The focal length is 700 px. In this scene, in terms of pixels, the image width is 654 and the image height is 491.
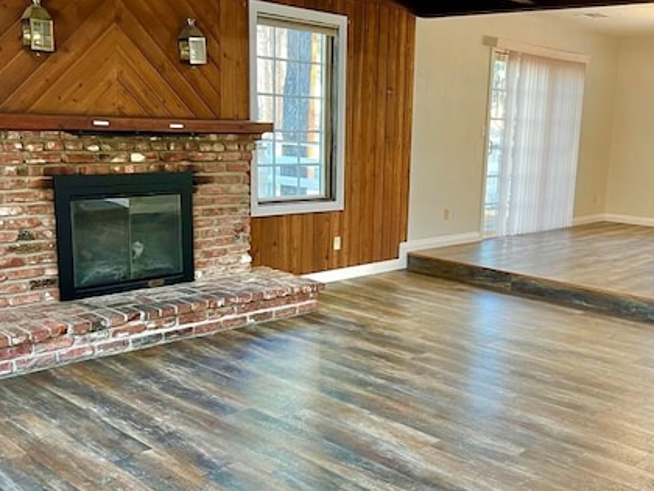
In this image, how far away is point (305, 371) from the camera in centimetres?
397

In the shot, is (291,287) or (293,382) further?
(291,287)

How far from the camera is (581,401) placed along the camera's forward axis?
3.55 meters

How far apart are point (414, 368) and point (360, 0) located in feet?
11.2

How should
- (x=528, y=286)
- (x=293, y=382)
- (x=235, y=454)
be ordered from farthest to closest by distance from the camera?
1. (x=528, y=286)
2. (x=293, y=382)
3. (x=235, y=454)

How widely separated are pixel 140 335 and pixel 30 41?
1.84m

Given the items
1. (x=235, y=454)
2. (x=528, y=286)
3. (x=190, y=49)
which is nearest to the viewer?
(x=235, y=454)

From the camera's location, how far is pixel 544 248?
7.22 metres

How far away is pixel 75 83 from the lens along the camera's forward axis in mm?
4499

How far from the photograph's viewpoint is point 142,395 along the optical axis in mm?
3631

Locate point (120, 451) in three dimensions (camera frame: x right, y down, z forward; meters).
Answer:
(-0.87, 0.87, 3.02)

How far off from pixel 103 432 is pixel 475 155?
5194 millimetres

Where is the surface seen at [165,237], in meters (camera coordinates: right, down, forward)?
(-1.11, -0.05, 4.95)

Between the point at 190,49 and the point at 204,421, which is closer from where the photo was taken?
the point at 204,421

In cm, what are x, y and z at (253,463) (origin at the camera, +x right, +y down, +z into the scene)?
(-30, 90, 290)

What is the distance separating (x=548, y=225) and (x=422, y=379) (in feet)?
17.9

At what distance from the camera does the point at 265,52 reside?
551 centimetres

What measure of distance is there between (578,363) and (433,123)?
3400 mm

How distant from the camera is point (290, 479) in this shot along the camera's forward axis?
277 cm

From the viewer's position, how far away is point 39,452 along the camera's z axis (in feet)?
9.87

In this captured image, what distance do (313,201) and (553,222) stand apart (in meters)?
4.13

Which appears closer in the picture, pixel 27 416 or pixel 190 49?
pixel 27 416

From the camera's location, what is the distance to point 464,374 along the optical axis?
155 inches
